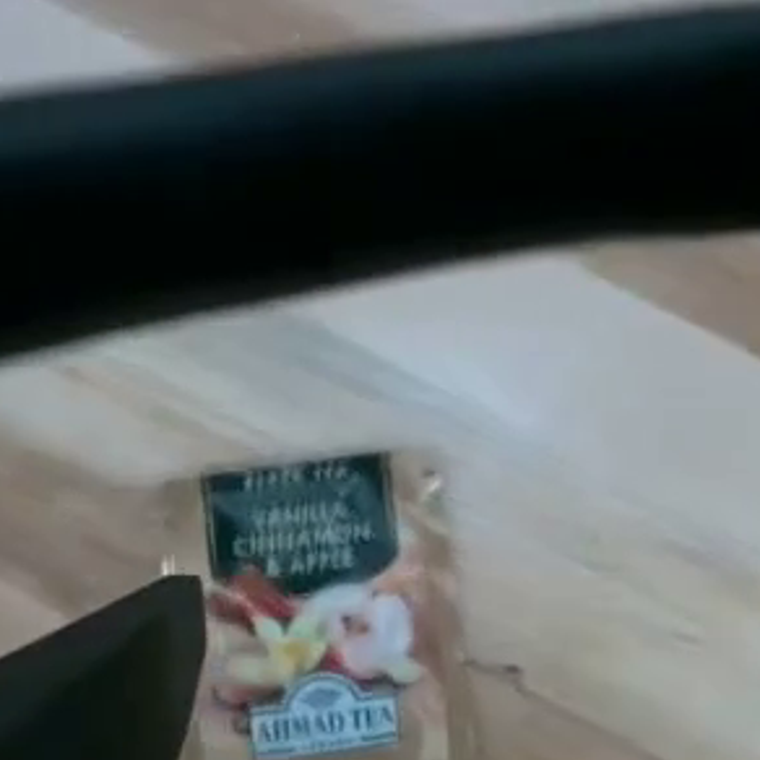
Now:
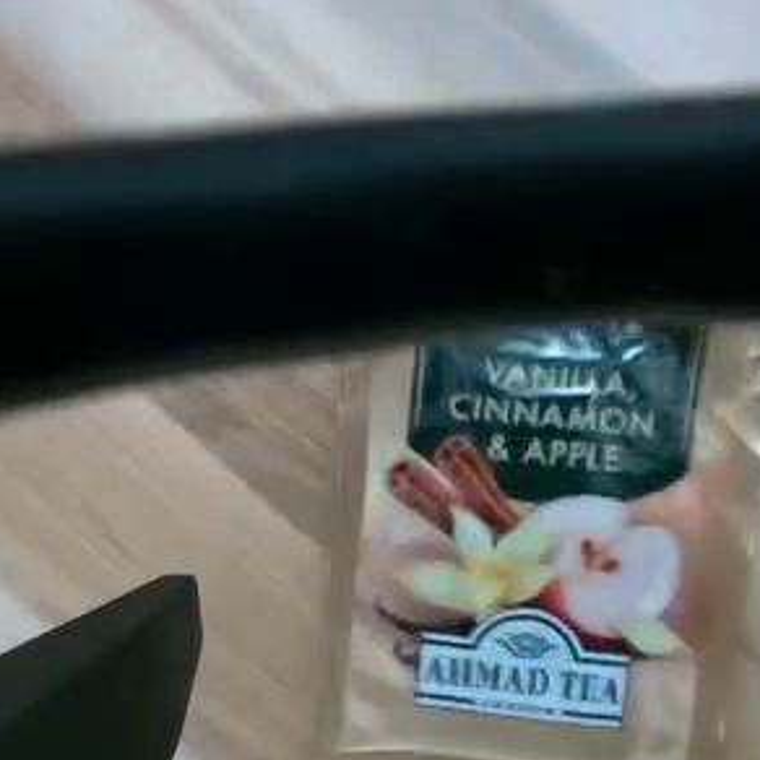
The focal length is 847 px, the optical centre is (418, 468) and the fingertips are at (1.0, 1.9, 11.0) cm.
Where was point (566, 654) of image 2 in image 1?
[350, 697]
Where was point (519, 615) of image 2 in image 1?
[312, 679]
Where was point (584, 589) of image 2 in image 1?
[351, 648]
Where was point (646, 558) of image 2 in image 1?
[386, 617]
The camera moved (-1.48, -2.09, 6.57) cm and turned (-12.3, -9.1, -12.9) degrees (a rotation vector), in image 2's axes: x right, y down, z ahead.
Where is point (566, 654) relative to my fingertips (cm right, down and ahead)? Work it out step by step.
Same point in image 1: (350, 697)
Lens distortion: small
Corrected for the turn = (350, 697) rotated by (12.3, 9.1, 12.9) degrees = (457, 505)
Disparity in y = 505 − 654 = -149 px
Pixels from centre = 505 − 468 = 37 px
Depth = (focal length × move down − pixels from centre × move ahead) ÷ disparity = (847 × (-2.09) − 37 × 6.57) ÷ (-149) = (-1770.23 − 243.09) ÷ (-149) = -2013.32 ÷ (-149) = 13.5 cm
Right of the camera = (x − centre x) × depth ÷ focal length = (566 − 418) × 13.5 ÷ 847 = 2.4 cm
Down from the camera = (y − centre y) × depth ÷ focal length = (654 − 468) × 13.5 ÷ 847 = 3.0 cm
From the fingertips = (right, down, depth) − fingertips = (2.4, 3.0, 13.5) − (1.0, 1.9, 11.0) = (1.4, 1.1, 2.5) cm
Between the fingers? no
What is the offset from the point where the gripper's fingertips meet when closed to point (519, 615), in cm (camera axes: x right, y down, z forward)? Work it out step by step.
Same point in image 1: (312, 679)
Lens distortion: small
Corrected for the turn = (312, 679) rotated by (12.3, 9.1, 12.9) degrees = (425, 480)
Disparity in y = 480 − 615 = -135 px
Pixels from centre = 480 − 468 = 12 px
Depth = (focal length × move down − pixels from centre × move ahead) ÷ disparity = (847 × (-2.09) − 12 × 6.57) ÷ (-135) = (-1770.23 − 78.84) ÷ (-135) = -1849.07 ÷ (-135) = 13.7 cm
Right of the camera = (x − centre x) × depth ÷ focal length = (519 − 418) × 13.7 ÷ 847 = 1.6 cm
Down from the camera = (y − centre y) × depth ÷ focal length = (615 − 468) × 13.7 ÷ 847 = 2.4 cm
From the fingertips = (right, down, depth) − fingertips = (1.6, 2.4, 13.7) − (1.0, 1.9, 11.0) = (0.6, 0.5, 2.7) cm
Between the fingers? no
